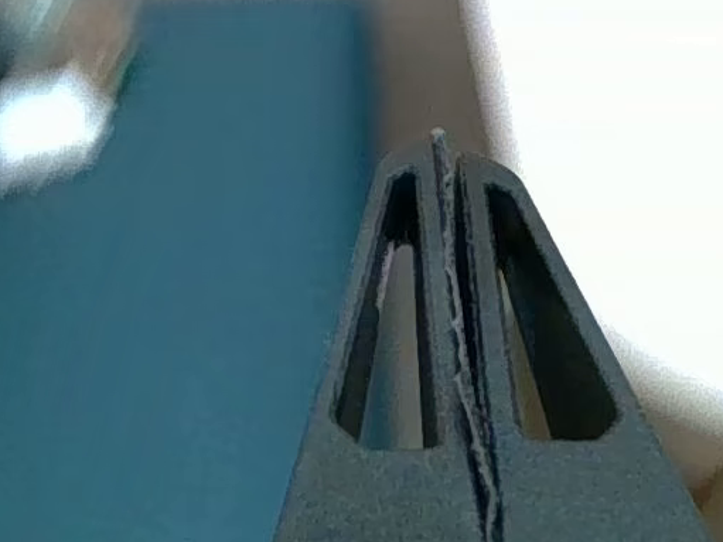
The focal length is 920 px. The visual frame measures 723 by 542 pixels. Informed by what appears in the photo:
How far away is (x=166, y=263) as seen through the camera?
3.038 ft

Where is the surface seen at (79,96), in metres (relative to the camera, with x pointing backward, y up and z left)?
(-1.107, 0.213, 0.345)

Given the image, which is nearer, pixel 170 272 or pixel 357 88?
pixel 170 272

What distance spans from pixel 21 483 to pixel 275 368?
0.23 metres

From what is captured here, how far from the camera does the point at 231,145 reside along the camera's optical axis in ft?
3.57

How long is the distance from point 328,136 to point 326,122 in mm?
36

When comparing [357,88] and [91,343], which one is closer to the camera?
[91,343]

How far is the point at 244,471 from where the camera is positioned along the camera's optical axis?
0.74 metres

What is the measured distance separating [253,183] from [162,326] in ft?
0.77

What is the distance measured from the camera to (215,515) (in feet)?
2.33

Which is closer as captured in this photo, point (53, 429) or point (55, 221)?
point (53, 429)

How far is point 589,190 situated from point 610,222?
0.03 metres

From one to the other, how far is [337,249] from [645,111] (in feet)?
1.34

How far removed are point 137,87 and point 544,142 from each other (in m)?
0.76

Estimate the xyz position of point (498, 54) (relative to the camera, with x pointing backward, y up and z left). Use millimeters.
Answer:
(-661, 158, -100)

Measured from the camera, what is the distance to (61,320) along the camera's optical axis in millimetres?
870

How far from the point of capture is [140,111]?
1151 mm

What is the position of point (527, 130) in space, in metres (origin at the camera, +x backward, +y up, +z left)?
(-0.587, 0.090, -0.106)

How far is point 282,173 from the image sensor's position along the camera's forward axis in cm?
104.0

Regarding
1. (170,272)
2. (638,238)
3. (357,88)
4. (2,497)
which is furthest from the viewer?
(357,88)

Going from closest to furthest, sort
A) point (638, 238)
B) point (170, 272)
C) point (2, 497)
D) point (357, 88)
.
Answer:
point (638, 238) → point (2, 497) → point (170, 272) → point (357, 88)

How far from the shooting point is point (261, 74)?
1213 millimetres

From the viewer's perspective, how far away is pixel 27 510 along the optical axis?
28.09 inches
